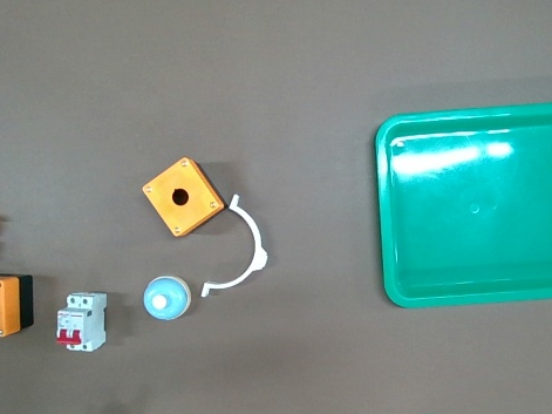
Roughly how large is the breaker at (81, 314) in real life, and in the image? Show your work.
Real span ≈ 7.8 cm
Edge pixels: (80, 349), (82, 292)
Apparent span = √((82 − 80)² + (349 − 292)²) = 57 px
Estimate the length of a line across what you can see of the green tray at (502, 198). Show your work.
Real span ≈ 26.5 cm
Edge pixels: (497, 106), (510, 300)
Apparent span = √((510 − 497)² + (300 − 106)²) = 194 px
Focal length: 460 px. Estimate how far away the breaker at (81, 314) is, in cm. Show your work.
Distance = focal length × real span ÷ apparent span = 460 × 7.8 ÷ 57 = 62.9 cm
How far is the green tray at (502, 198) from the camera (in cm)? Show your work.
Distance = focal length × real span ÷ apparent span = 460 × 26.5 ÷ 194 = 62.8 cm
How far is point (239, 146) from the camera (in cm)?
63.9
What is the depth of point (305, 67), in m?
0.627
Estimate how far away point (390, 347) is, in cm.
66.5
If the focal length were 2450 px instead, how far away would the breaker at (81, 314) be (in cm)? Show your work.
Distance = focal length × real span ÷ apparent span = 2450 × 7.8 ÷ 57 = 335.3 cm
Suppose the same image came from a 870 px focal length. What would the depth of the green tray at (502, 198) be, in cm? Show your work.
Distance = focal length × real span ÷ apparent span = 870 × 26.5 ÷ 194 = 118.8 cm
